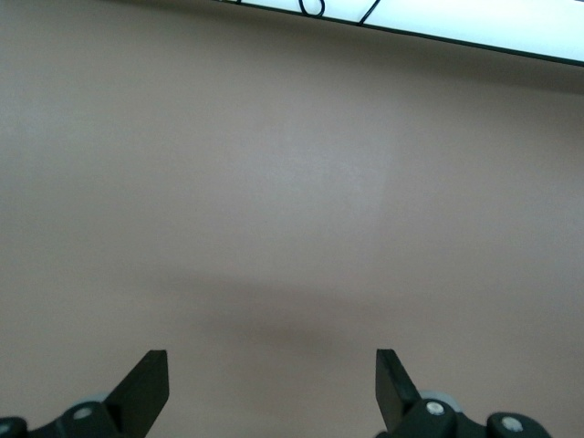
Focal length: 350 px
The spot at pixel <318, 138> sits 61.5 centimeters from the camera.
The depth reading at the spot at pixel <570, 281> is 61.7 centimeters.
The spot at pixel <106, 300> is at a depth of 62.4 centimeters.
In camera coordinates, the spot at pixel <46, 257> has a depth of 62.2 centimeters.
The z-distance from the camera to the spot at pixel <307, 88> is 61.3 centimeters.
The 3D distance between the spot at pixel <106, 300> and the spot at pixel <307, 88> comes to 51.5 centimeters.
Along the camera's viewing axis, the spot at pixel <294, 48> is 61.1 centimeters out.
